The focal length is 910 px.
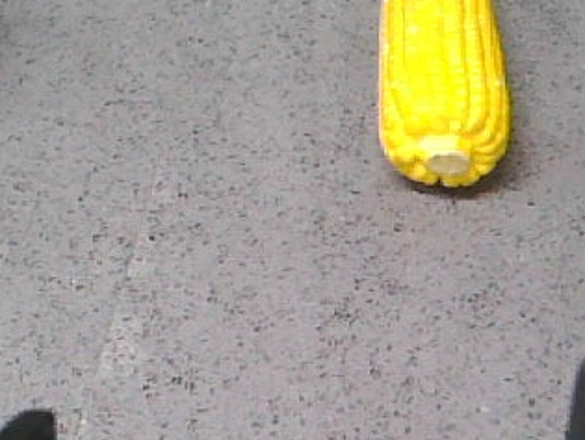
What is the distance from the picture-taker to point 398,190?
0.38 meters

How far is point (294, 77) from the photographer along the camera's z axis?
42.5cm

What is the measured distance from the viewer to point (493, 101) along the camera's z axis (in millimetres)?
351

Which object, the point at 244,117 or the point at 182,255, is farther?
the point at 244,117

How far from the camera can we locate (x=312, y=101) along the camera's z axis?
0.41m

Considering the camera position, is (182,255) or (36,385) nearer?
(36,385)

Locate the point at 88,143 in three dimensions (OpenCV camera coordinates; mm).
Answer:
(-89, -33, 400)

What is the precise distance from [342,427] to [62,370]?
4.00 inches

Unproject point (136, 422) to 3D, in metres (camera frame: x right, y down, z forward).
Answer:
(-0.053, 0.069, 0.312)

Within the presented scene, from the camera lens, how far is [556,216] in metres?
0.36

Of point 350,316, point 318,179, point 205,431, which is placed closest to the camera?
point 205,431

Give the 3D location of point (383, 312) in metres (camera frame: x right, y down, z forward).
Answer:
(0.034, 0.034, 0.338)

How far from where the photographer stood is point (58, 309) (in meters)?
0.34

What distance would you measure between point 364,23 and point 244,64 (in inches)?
2.57

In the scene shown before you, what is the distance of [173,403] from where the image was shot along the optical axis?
1.036 feet

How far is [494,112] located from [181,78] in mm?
152

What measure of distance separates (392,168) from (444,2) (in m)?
0.07

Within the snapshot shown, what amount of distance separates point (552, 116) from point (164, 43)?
186mm

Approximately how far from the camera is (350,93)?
1.366ft

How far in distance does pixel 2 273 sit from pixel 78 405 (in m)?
0.07

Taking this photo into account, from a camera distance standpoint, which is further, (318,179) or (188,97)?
(188,97)

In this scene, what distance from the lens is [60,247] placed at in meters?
0.36

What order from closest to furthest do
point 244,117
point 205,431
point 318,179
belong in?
point 205,431 → point 318,179 → point 244,117
